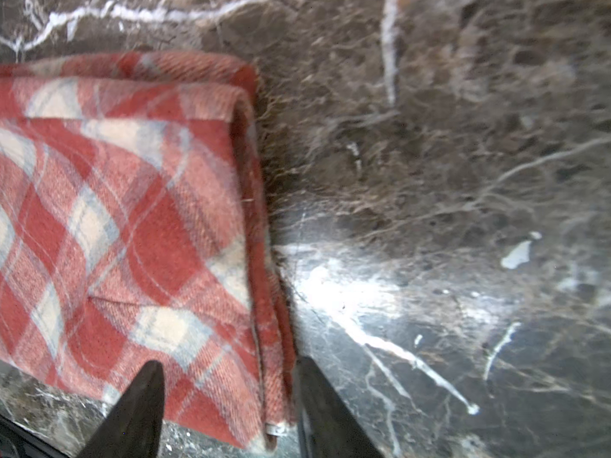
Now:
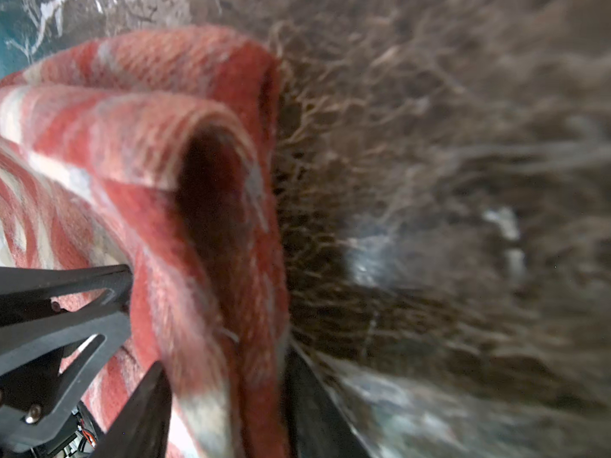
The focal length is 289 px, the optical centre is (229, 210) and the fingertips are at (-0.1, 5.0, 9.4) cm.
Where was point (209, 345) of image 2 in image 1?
[238, 207]
